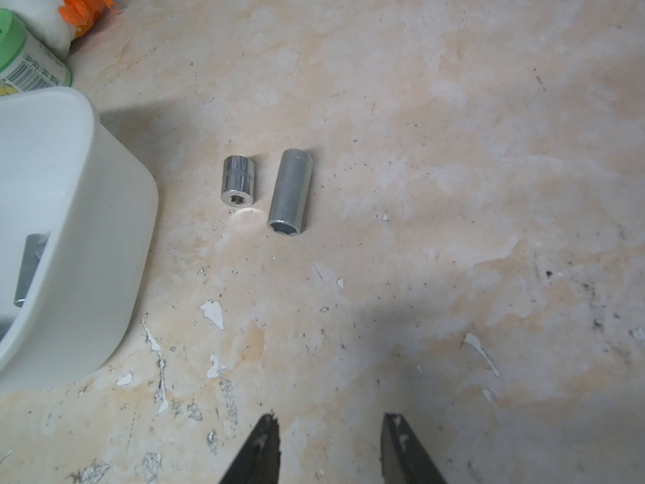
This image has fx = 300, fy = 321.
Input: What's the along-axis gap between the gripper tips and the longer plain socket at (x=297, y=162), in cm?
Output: approximately 12.0 cm
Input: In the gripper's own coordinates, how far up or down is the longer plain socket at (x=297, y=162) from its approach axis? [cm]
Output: up 5.7 cm
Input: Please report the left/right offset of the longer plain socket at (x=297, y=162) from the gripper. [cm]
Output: left 1.5 cm
